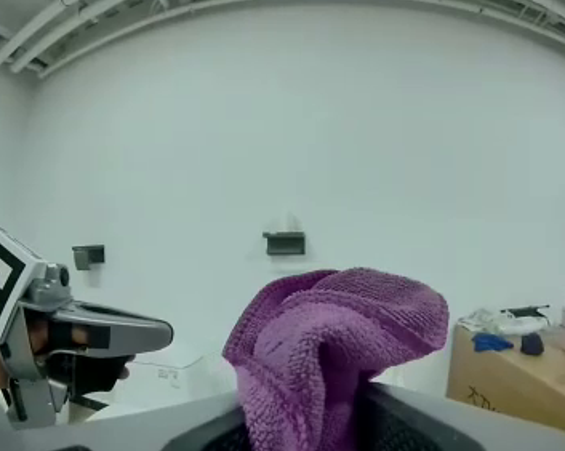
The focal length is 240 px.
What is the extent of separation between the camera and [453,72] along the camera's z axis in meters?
1.008

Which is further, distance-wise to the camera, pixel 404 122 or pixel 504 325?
pixel 404 122

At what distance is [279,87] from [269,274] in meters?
0.884

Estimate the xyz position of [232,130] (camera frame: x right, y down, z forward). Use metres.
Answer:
(-0.238, -0.448, 1.150)

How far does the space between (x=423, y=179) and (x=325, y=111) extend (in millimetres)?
545

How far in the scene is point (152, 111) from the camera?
1250 millimetres

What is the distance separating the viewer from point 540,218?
0.841 meters

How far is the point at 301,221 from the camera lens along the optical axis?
105.4 cm

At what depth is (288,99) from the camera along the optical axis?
1.122m

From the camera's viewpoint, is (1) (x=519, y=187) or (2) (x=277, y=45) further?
(2) (x=277, y=45)

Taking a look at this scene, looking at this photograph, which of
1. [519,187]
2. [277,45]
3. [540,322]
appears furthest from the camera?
[277,45]

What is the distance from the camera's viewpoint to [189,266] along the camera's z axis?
1.125 m

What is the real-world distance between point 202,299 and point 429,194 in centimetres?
115.3

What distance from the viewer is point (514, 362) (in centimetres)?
47.5

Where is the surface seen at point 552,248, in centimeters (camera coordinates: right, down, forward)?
(141.3, 5.4, 80.4)

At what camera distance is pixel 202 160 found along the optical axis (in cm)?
116.3

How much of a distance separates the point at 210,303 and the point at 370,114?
1.141 m
